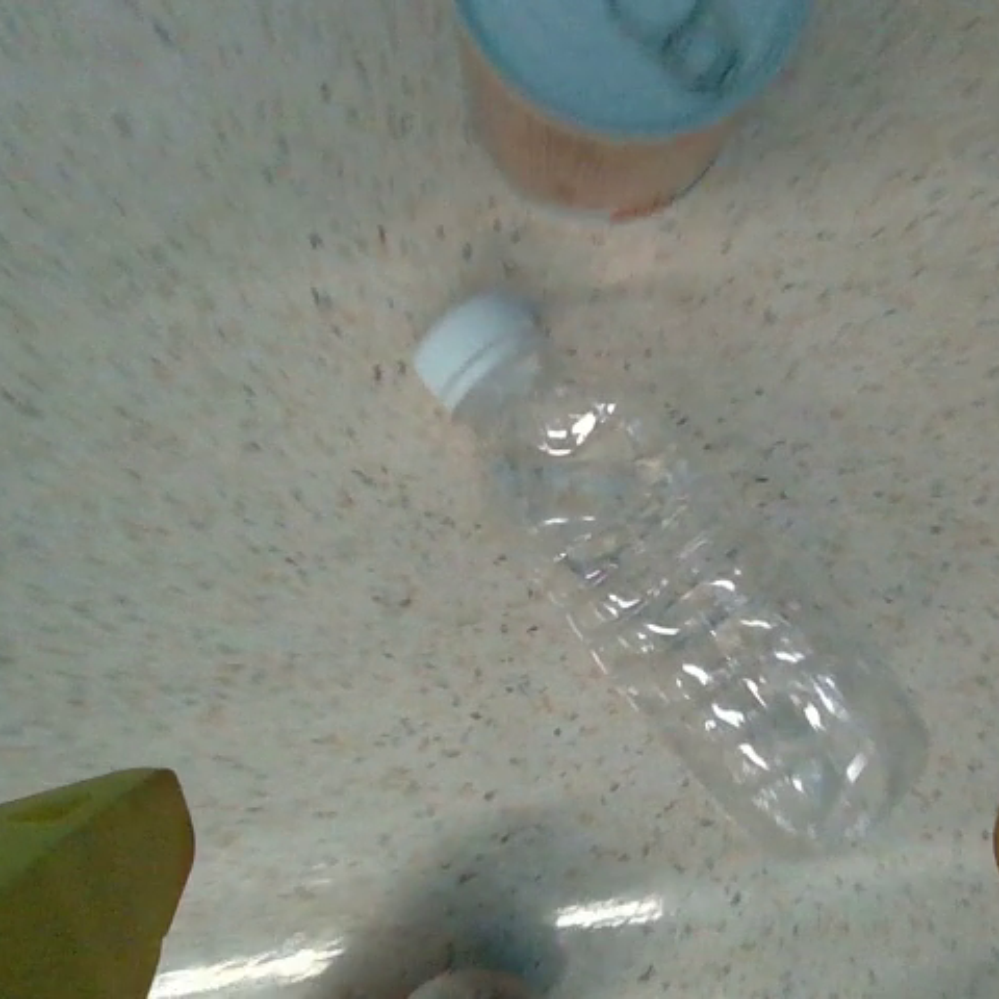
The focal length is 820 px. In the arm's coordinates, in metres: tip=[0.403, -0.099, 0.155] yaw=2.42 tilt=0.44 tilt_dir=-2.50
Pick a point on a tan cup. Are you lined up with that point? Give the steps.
Tan cup: pixel (608, 105)
Going straight down, the gripper lands at: (541, 615)
Offset right in the picture: about 0.012 m
Offset up in the picture: about 0.115 m
Picture right, in the arm's axes = (cos(yaw), sin(yaw)) = (cos(2.42), sin(2.42)) = (-0.751, 0.661)
Picture up, in the arm's axes = (-sin(yaw), cos(yaw)) = (-0.661, -0.751)
Move = offset right * picture right + offset up * picture up = 0.012 * (-0.751, 0.661) + 0.115 * (-0.661, -0.751) = (-0.085, -0.078) m
New position = tip + move = (0.403, -0.099) + (-0.085, -0.078) = (0.318, -0.177) m
Distance to move = sqrt((-0.085)^2 + (-0.078)^2) = 0.115 m
Lined up (within 0.02 m)? 0.115 >= 0.02, so no
